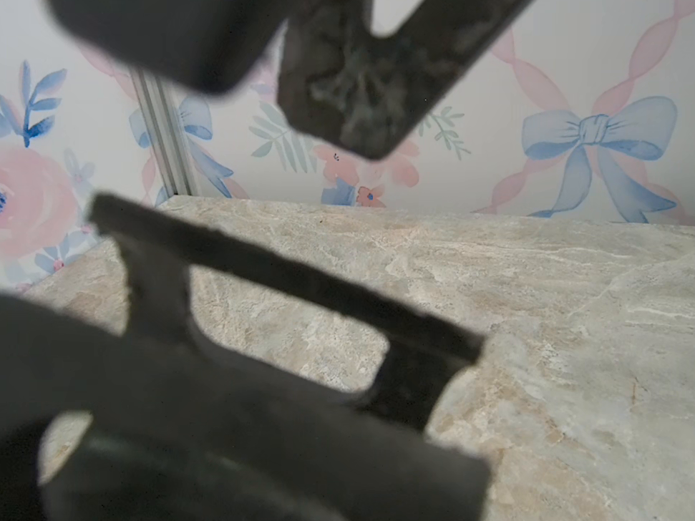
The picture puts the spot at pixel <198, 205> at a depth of 0.66 meters.
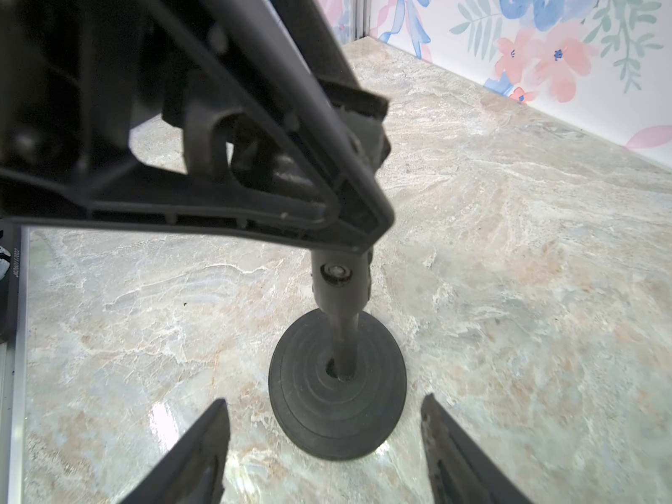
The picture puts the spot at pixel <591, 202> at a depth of 0.34 meters.
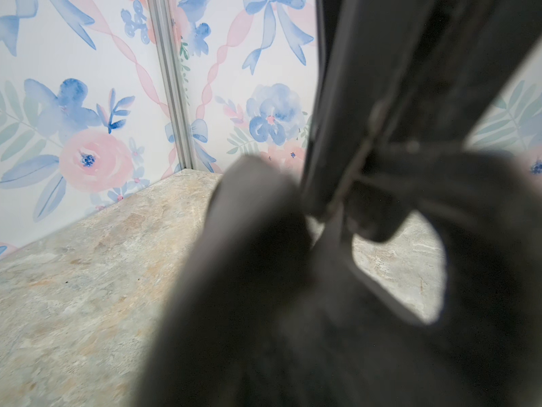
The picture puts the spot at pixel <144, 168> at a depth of 0.59 meters.
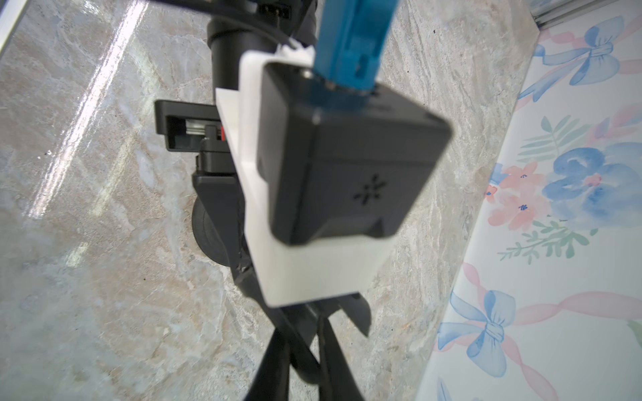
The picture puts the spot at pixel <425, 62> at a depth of 0.39 meters.
